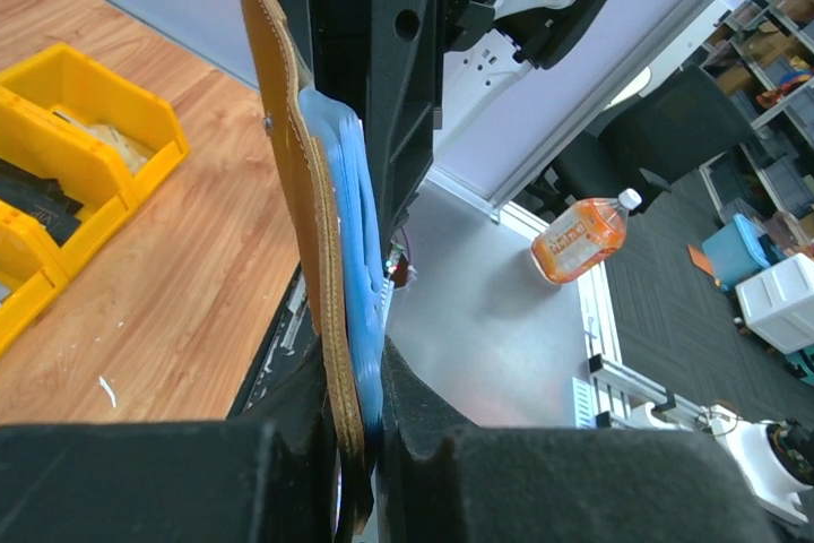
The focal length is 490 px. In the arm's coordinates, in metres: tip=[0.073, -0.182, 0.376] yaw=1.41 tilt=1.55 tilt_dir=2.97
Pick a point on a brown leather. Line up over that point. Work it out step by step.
Brown leather: at (326, 274)
Where the gripper would land: (172, 540)
Gap right in the image ≈ -0.028 m (measured in the arm's xy plane; from this camera angle, the point appears right of the landing spot)
Gap up in the image ≈ -0.016 m (measured in the arm's xy plane; from this camera angle, the point appears above the landing spot)
Image right, in the arm's axes = (cos(yaw), sin(yaw)) = (cos(1.41), sin(1.41)) = (0.160, 0.987)
Image up, in the arm's axes = (-sin(yaw), cos(yaw)) = (-0.987, 0.160)
Move = gap right * image right + gap up * image up = -0.028 * (0.160, 0.987) + (-0.016) * (-0.987, 0.160) = (0.011, -0.030) m
Goal = tip + move = (0.073, -0.182) + (0.011, -0.030) = (0.084, -0.212) m
Distance to move = sqrt(0.011^2 + (-0.030)^2) = 0.032 m
Lined up before the move (within 0.02 m)? 0.032 >= 0.02, so no
